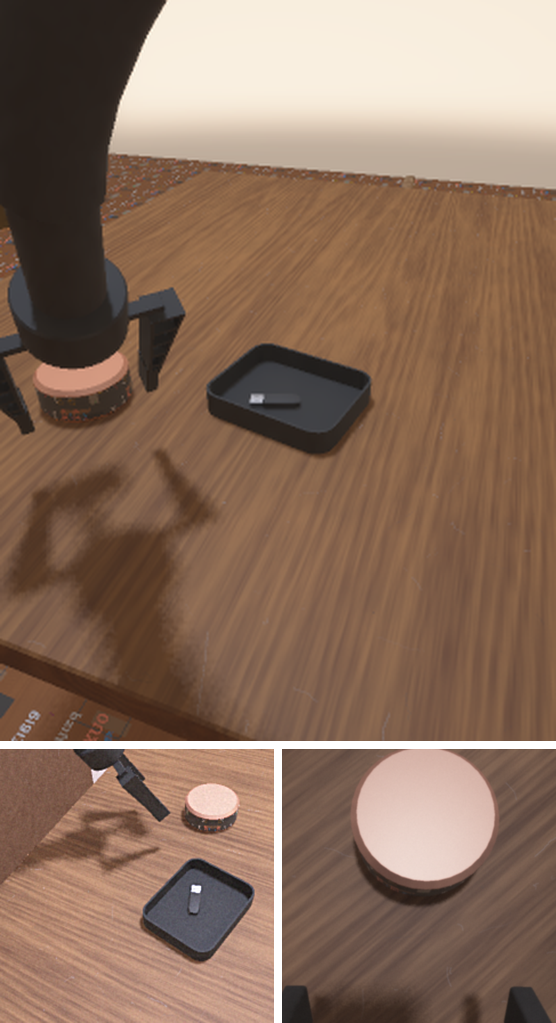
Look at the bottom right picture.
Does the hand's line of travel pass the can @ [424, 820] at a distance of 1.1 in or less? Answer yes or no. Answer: No.
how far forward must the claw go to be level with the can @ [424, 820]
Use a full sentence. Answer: Along the tool axis, the can @ [424, 820] sits beyond the tool tip by 7.3 cm.
